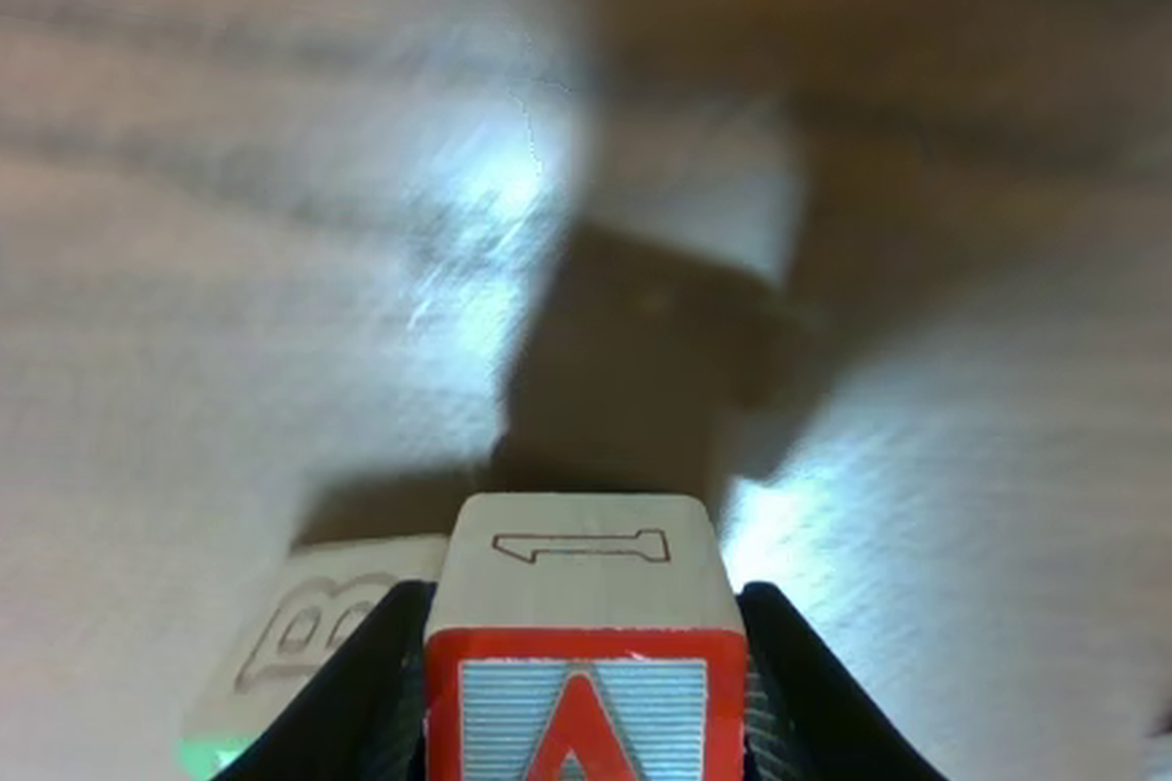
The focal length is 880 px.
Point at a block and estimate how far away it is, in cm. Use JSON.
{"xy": [586, 628], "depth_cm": 7.8}
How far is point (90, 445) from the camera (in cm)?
12.4
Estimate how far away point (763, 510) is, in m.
0.106
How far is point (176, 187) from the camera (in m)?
0.098
